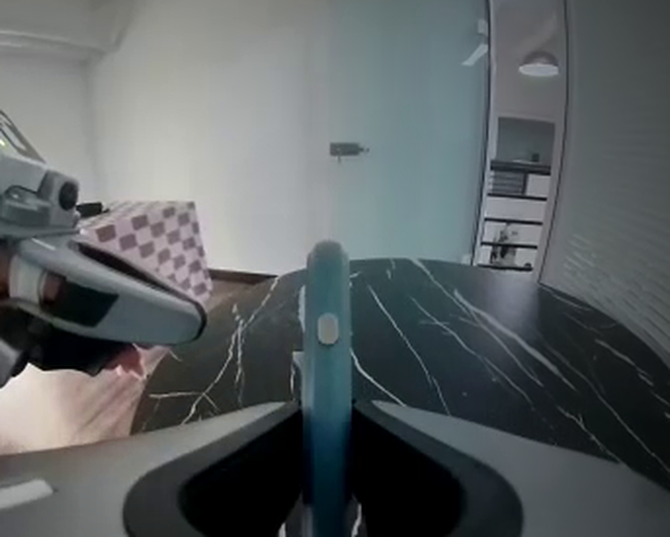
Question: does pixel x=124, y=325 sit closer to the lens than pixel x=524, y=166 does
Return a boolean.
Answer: true

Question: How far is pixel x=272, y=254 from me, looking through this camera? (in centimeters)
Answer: I'd say 212 cm.

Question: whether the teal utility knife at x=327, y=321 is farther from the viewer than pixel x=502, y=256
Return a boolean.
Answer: false

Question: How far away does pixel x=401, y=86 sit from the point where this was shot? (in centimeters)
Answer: 151 cm or so.

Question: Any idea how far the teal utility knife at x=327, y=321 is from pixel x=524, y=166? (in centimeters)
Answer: It's about 225 cm.

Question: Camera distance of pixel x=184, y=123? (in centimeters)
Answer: Its depth is about 188 cm.

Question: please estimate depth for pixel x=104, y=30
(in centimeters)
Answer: Approximately 170 cm.

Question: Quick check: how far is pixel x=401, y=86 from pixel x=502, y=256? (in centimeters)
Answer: The distance is about 146 cm.

